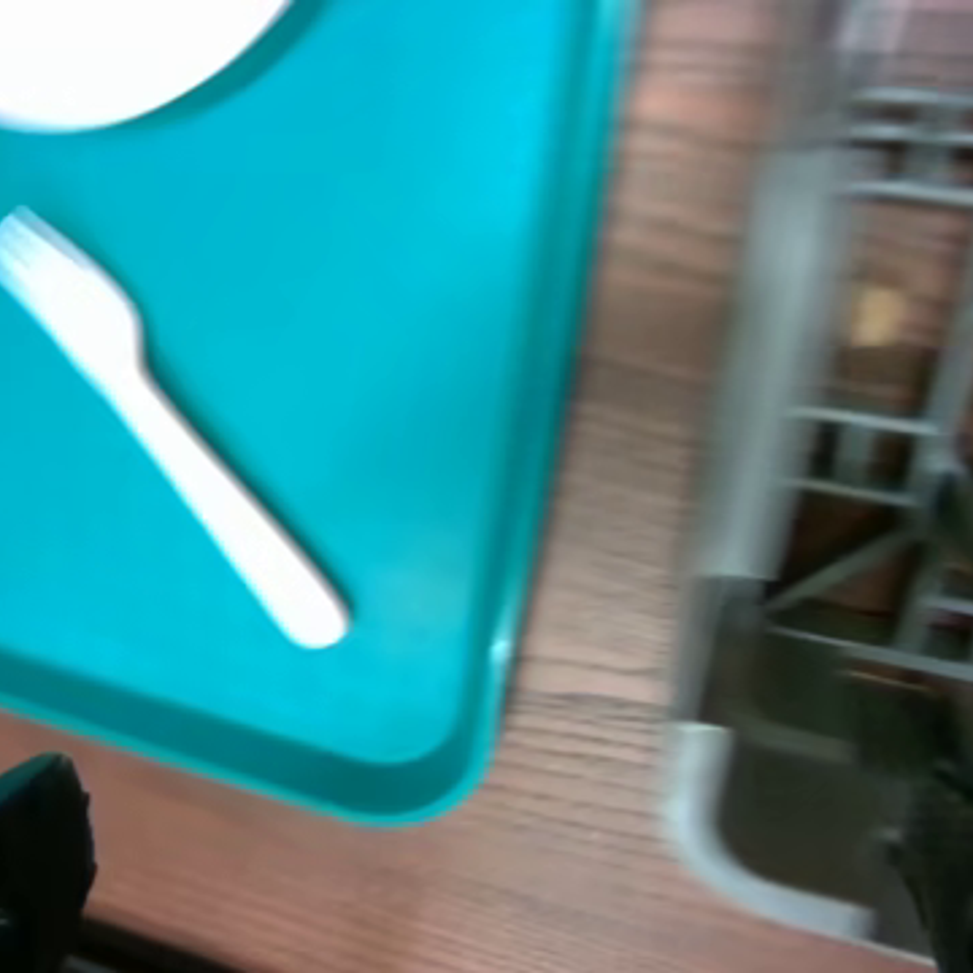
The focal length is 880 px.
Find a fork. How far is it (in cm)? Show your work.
Position in the image: (47, 271)
Endpoints: (6, 220), (343, 633)
Size in pixels = √((343 - 6)² + (633 - 220)²) = 533 px
Actual size ≈ 16.6 cm
Distance = focal length · actual size / size in pixels = 880 · 16.6 / 533 = 27.4 cm
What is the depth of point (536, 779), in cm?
30.0
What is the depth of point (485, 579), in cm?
27.0
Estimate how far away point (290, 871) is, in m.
0.347
